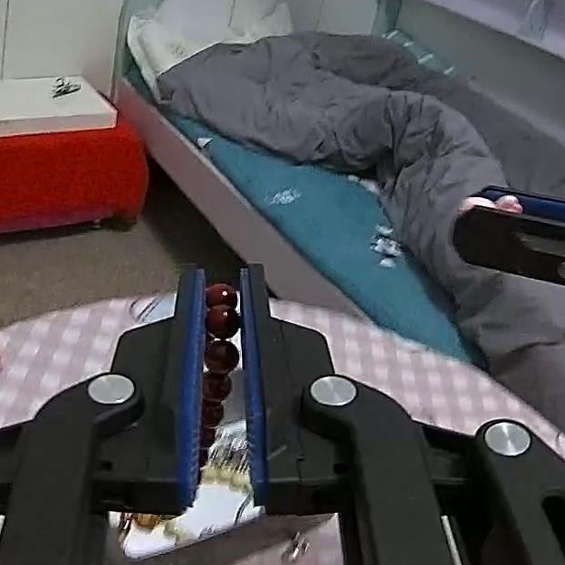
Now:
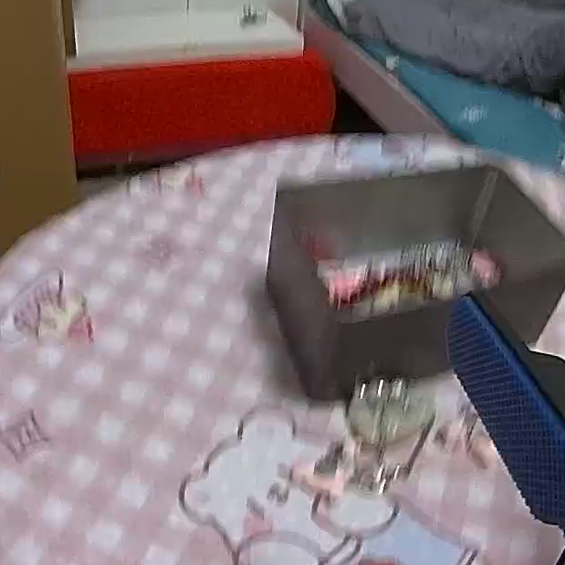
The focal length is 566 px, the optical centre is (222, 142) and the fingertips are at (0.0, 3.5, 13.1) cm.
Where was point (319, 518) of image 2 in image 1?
out of view
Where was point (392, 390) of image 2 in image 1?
out of view
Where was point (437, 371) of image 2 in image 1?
[235, 559]
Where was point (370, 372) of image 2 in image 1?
out of view
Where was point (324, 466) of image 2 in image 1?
out of view
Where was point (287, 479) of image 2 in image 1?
out of view
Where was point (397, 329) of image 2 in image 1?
[186, 550]
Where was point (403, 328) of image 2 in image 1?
[197, 543]
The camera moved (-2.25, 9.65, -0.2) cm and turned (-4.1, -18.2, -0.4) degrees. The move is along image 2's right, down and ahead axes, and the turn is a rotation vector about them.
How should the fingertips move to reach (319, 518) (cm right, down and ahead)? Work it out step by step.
Match in image 1: out of view, so can't triangulate
Estimated depth: about 19.0 cm
Right of the camera: about 4.0 cm
Down from the camera: about 15.3 cm
From the fingertips = (right, down, depth) - fingertips = (4.0, 15.3, 19.0) - (0.0, 3.5, 13.1) = (4.0, 11.8, 5.9) cm
If I closed now, would that point be between the fingertips? no
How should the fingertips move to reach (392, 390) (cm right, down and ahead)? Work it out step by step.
Match in image 1: out of view, so can't triangulate
Estimated depth: about 23.8 cm
Right of the camera: about 7.9 cm
Down from the camera: about 11.6 cm
From the fingertips = (right, down, depth) - fingertips = (7.9, 11.6, 23.8) - (0.0, 3.5, 13.1) = (7.9, 8.1, 10.7) cm
If I closed now, would that point be between the fingertips? no
